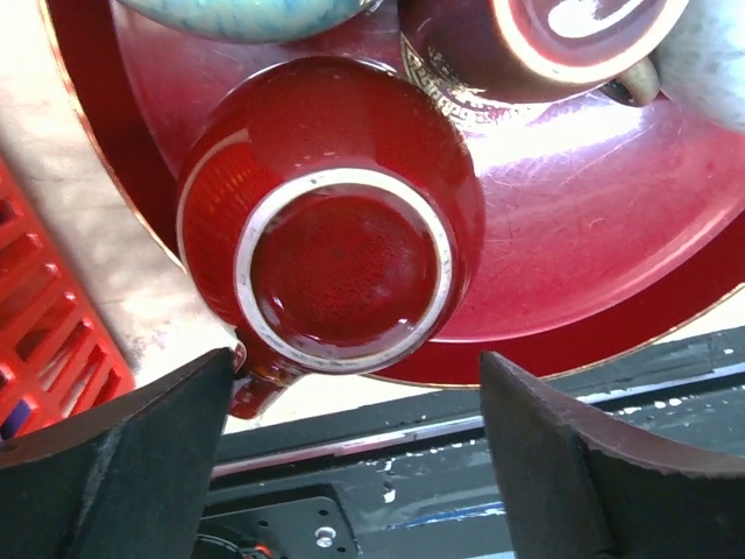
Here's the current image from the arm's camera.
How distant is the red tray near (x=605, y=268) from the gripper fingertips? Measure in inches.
Approx. 5.4 inches.
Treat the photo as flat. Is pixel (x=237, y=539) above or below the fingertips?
Below.
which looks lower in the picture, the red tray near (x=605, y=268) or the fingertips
The fingertips.
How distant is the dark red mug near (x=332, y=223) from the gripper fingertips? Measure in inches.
Approx. 2.4 inches.
